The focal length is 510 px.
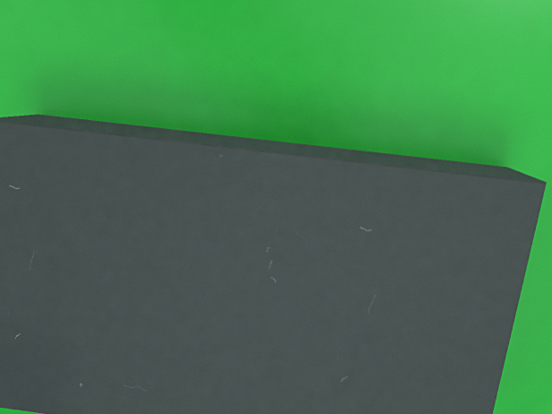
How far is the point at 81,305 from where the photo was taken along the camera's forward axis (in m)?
0.240

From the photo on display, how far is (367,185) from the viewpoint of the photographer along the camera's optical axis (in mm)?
218

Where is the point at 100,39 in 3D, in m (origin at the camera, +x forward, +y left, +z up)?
(0.257, 0.088, 0.084)

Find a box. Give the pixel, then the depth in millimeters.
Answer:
(247, 278), 231 millimeters

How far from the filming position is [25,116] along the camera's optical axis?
248mm

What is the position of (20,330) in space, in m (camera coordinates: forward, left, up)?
(0.245, 0.123, -0.059)

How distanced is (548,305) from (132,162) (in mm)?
226

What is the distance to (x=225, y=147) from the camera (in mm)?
219

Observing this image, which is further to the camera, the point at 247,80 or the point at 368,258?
the point at 247,80

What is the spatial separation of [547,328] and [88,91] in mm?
274

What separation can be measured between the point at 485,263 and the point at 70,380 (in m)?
0.203

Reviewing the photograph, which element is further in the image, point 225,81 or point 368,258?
point 225,81

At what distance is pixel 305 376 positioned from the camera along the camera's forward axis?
24.0 centimetres

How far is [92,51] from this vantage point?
0.847ft

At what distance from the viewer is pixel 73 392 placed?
251mm

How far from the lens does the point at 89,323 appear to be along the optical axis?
0.242 m

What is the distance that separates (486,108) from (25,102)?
0.772 ft

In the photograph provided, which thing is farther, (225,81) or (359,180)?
(225,81)
